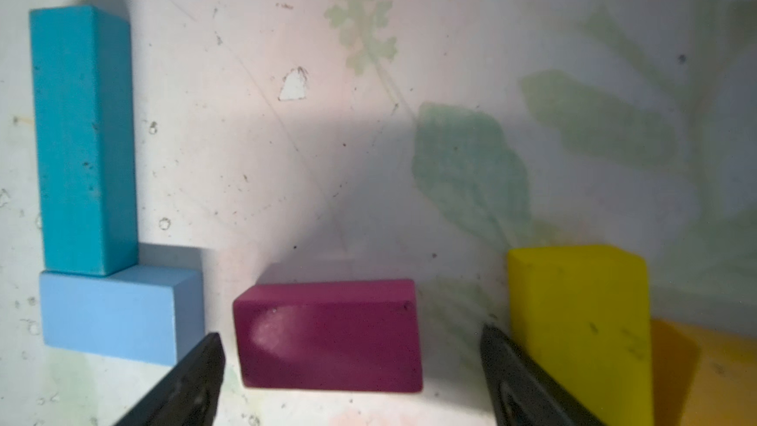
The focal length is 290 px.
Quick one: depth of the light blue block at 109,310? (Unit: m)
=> about 0.104 metres
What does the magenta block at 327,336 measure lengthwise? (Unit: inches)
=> about 2.3 inches
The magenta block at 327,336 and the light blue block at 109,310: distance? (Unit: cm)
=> about 8.0 centimetres
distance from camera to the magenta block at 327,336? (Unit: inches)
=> about 3.5 inches
